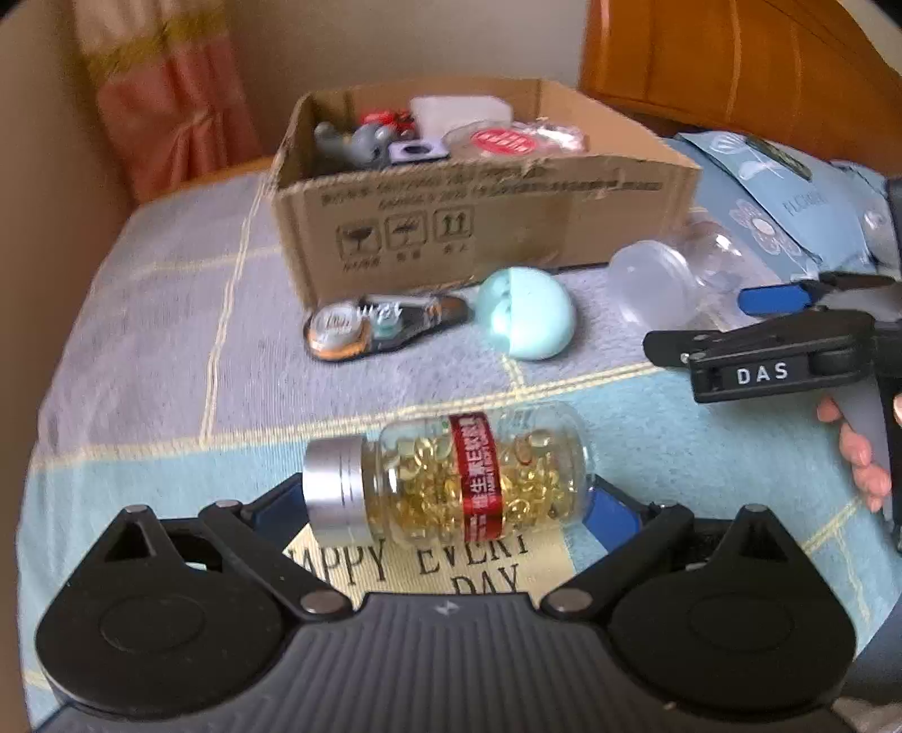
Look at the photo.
The cardboard box at (430,225) doesn't move. Which direction in the frame, up or down, does the pill bottle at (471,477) have to travel to reach it?
a) up b) down
-> a
With the gripper fingers opening to 0.096 m, is the pill bottle too wide to fit between them?
a) No b) Yes
-> a
Thinking about the pill bottle, would the cardboard box at (430,225) need to go farther away from the camera or closer to the camera to end up in the same spot?
a) farther b) closer
-> b
